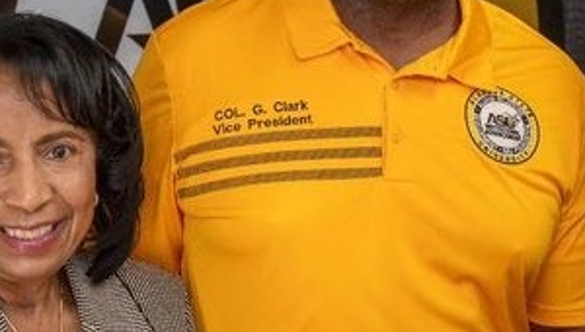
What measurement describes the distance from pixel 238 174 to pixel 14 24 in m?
0.42

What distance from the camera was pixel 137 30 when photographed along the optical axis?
124 inches

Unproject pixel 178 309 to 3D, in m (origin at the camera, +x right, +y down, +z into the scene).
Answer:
(-0.17, 0.21, 2.55)

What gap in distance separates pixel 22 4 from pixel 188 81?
511 mm

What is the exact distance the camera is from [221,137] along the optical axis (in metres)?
2.63

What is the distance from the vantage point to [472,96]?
2.68 metres

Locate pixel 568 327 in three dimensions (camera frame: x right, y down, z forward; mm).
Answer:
(434, 254, 2740)

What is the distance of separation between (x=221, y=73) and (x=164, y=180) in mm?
185

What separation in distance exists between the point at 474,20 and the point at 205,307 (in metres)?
0.62

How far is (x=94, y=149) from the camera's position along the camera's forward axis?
239cm

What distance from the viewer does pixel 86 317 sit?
2436 mm

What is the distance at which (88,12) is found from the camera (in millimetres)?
3107

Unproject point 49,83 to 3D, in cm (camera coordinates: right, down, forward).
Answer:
(-32, -11, 234)

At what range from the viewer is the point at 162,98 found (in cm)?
268

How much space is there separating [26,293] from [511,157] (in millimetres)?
762

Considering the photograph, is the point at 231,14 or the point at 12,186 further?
the point at 231,14

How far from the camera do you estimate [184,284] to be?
8.62 ft

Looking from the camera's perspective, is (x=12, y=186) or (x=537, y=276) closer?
(x=12, y=186)

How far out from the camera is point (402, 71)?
266 centimetres

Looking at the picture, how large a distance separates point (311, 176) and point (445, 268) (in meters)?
0.25
